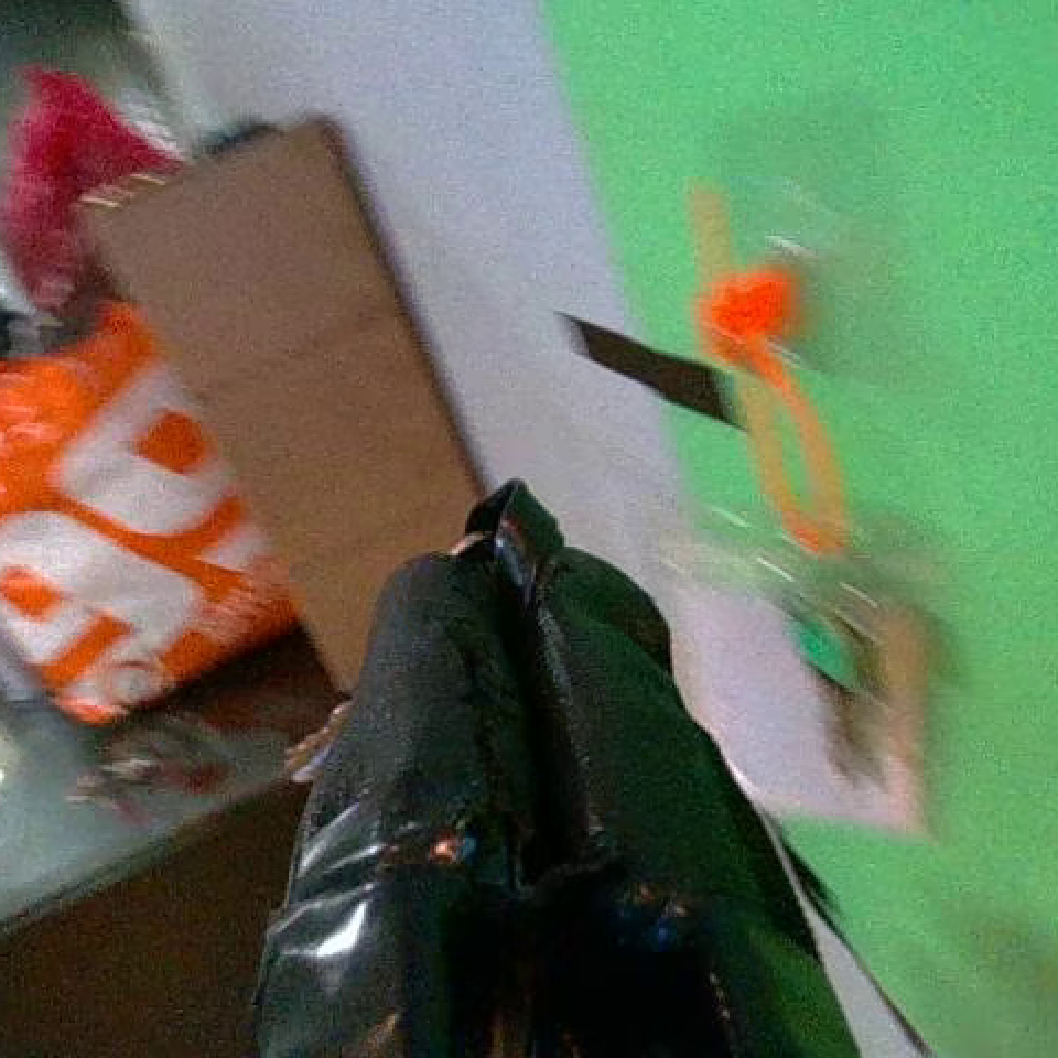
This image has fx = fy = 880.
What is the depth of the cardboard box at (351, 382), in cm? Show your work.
Actual span ≈ 15.6 cm
Edges: (220, 442), (425, 349)
Span in the image = √((425 − 220)² + (442 − 349)²) = 225 px
Distance from the camera = focal length × actual span / span in the image = 880 × 15.6 / 225 = 61.0 cm
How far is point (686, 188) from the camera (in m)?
0.214
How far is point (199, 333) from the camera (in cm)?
58.6
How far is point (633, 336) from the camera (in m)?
0.283
